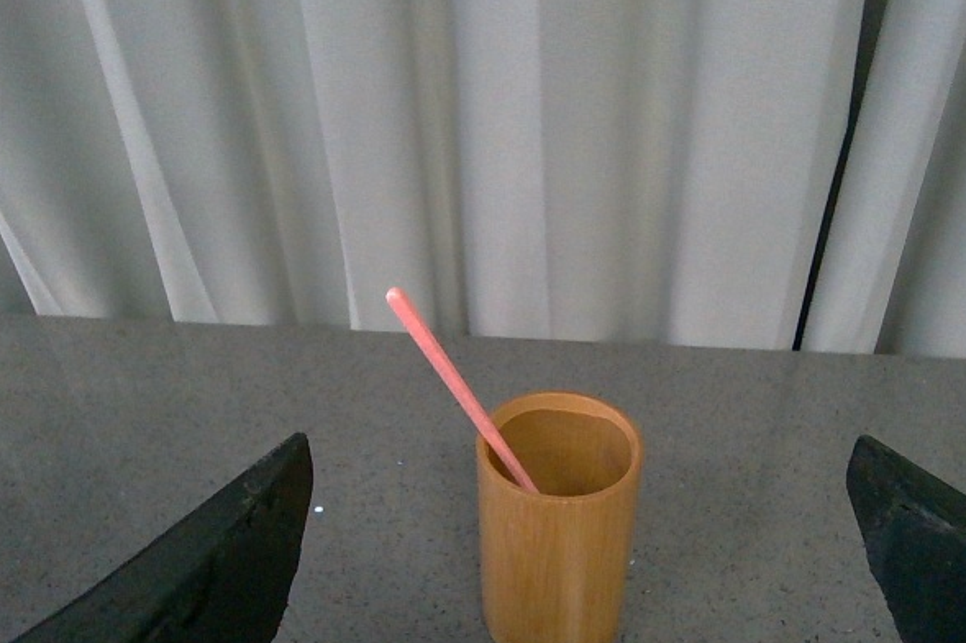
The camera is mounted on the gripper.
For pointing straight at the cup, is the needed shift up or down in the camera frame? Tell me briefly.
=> Camera frame says down.
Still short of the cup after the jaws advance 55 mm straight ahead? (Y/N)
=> Y.
